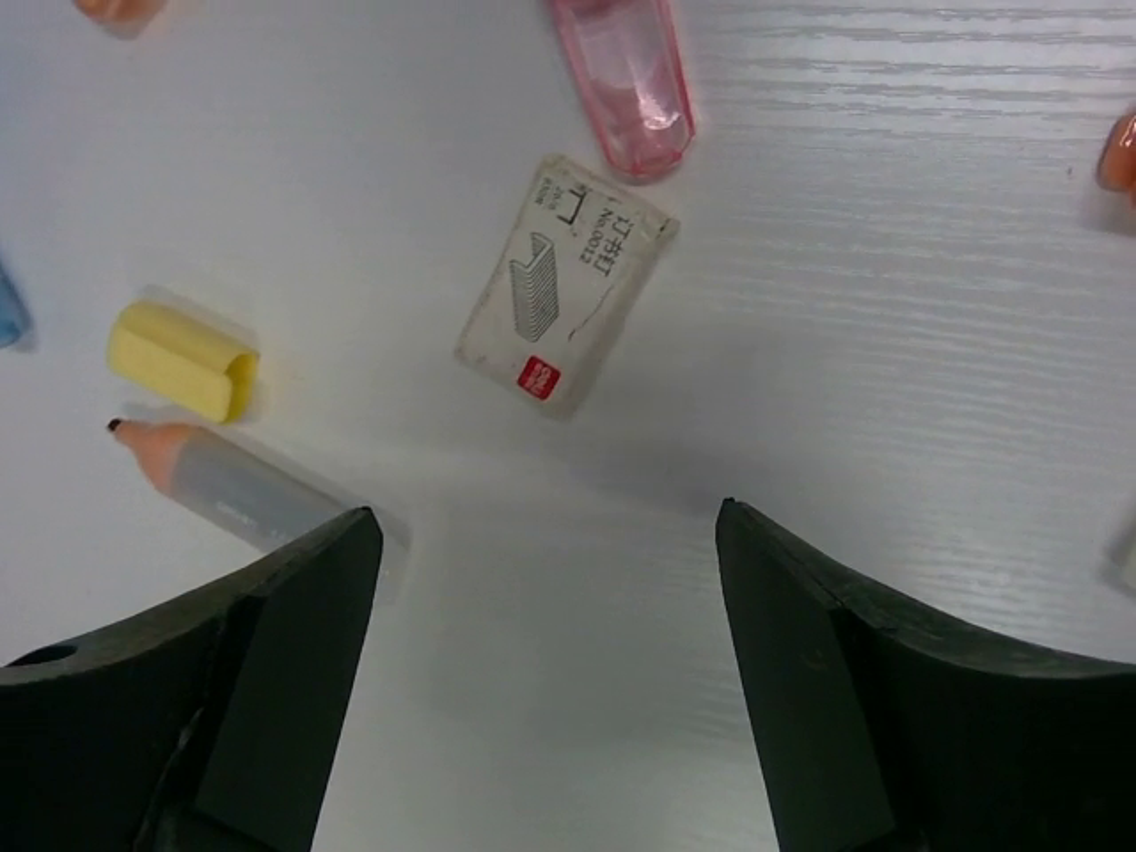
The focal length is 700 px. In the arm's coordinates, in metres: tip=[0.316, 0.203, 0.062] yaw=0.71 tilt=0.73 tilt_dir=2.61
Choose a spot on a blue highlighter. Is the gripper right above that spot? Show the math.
Blue highlighter: pixel (13, 315)
Going straight down, the gripper lands at: (593, 475)
Offset right in the image ≈ -0.187 m
Offset up in the image ≈ 0.043 m
Image right, in the arm's axes = (cos(yaw), sin(yaw)) = (cos(0.71), sin(0.71)) = (0.758, 0.652)
Image up, in the arm's axes = (-sin(yaw), cos(yaw)) = (-0.652, 0.758)
Move = offset right × image right + offset up × image up = -0.187 × (0.758, 0.652) + 0.043 × (-0.652, 0.758) = (-0.170, -0.089) m
Goal = tip + move = (0.316, 0.203) + (-0.170, -0.089) = (0.146, 0.114) m
Length of the move = √((-0.170)² + (-0.089)²) = 0.192 m
Lined up (within 0.02 m)? 0.192 ≥ 0.02, so no
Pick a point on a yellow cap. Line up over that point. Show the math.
Yellow cap: pixel (164, 350)
Going straight down, the gripper lands at: (593, 475)
Offset right in the image ≈ -0.118 m
Offset up in the image ≈ 0.033 m
Image right, in the arm's axes = (cos(yaw), sin(yaw)) = (cos(0.71), sin(0.71)) = (0.758, 0.652)
Image up, in the arm's axes = (-sin(yaw), cos(yaw)) = (-0.652, 0.758)
Move = offset right × image right + offset up × image up = -0.118 × (0.758, 0.652) + 0.033 × (-0.652, 0.758) = (-0.111, -0.052) m
Goal = tip + move = (0.316, 0.203) + (-0.111, -0.052) = (0.205, 0.151) m
Length of the move = √((-0.111)² + (-0.052)²) = 0.123 m
Already lined up (within 0.02 m)? 0.123 ≥ 0.02, so no
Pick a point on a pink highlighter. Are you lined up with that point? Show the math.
Pink highlighter: pixel (622, 45)
Going straight down, the gripper lands at: (593, 475)
Offset right in the image ≈ 0.010 m
Offset up in the image ≈ 0.102 m
Image right, in the arm's axes = (cos(yaw), sin(yaw)) = (cos(0.71), sin(0.71)) = (0.758, 0.652)
Image up, in the arm's axes = (-sin(yaw), cos(yaw)) = (-0.652, 0.758)
Move = offset right × image right + offset up × image up = 0.010 × (0.758, 0.652) + 0.102 × (-0.652, 0.758) = (-0.059, 0.084) m
Goal = tip + move = (0.316, 0.203) + (-0.059, 0.084) = (0.257, 0.287) m
Length of the move = √((-0.059)² + 0.084²) = 0.103 m
Lined up (within 0.02 m)? 0.103 ≥ 0.02, so no
